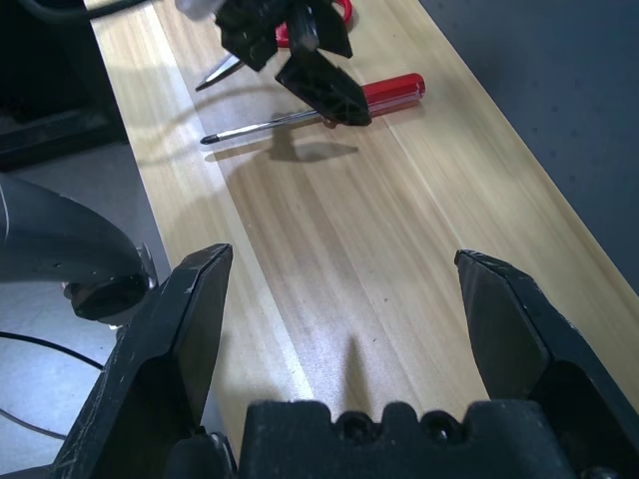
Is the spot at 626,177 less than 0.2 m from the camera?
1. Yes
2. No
2
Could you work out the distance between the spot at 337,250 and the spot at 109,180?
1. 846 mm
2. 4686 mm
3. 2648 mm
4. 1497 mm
1
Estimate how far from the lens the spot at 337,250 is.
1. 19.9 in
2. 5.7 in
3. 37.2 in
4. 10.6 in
4
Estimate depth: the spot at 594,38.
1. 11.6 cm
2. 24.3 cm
2
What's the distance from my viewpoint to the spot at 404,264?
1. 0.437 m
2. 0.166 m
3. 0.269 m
3
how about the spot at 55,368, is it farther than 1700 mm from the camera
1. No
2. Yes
1
